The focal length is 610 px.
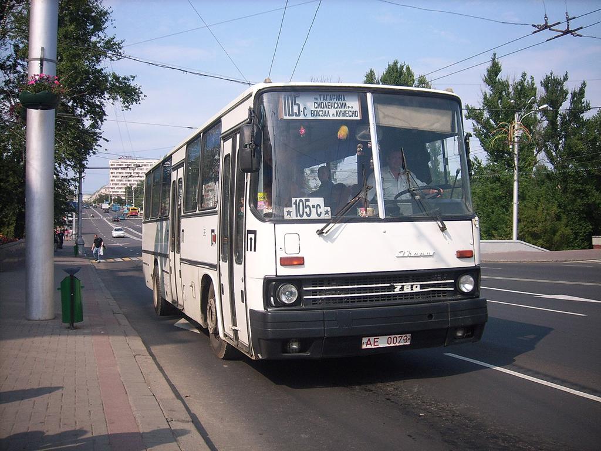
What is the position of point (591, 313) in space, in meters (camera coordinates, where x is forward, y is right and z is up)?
(12.07, 5.81, -1.75)

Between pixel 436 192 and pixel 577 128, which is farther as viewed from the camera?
pixel 577 128

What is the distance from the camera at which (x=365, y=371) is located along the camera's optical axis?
7.66 m

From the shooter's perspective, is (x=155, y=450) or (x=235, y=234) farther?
(x=235, y=234)

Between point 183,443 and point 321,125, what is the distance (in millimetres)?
3451

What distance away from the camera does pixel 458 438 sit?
5102 mm

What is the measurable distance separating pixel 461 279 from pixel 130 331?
21.4 ft

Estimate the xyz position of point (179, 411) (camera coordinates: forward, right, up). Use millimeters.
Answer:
(5930, -1181, -1824)

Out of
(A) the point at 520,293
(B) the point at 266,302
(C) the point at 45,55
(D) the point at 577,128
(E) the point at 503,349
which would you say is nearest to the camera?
(B) the point at 266,302

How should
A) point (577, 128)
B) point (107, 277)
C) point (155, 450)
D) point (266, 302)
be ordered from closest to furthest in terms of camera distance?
point (155, 450) → point (266, 302) → point (107, 277) → point (577, 128)

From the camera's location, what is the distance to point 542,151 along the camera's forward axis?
2349 inches

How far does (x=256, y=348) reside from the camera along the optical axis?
20.2 feet

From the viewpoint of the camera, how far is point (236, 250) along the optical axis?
22.6 feet

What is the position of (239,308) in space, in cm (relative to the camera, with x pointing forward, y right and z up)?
(670, -67, -92)

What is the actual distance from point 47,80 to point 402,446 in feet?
27.4

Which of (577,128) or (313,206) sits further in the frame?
(577,128)

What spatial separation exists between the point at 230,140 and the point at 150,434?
3766 millimetres

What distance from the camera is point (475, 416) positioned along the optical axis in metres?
5.67

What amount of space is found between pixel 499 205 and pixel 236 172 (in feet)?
167

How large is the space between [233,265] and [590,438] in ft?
13.0

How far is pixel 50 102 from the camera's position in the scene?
974 centimetres

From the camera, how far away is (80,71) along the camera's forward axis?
108 ft

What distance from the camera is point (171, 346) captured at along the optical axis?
32.3 feet
